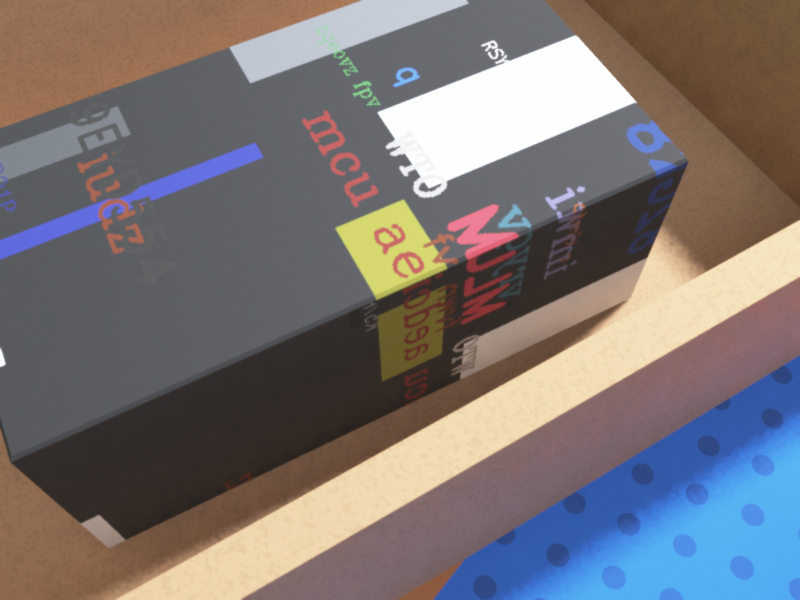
Q: How far are the box at (305, 243) and pixel (739, 96) from each other in inches? Just the number.
A: 6.6
Q: How far are pixel (684, 455) and pixel (766, 414) from each other in inches? Just the number.
A: 1.1
Q: How far are pixel (66, 50) and pixel (319, 492) from each other in inches? Just the number.
A: 7.2
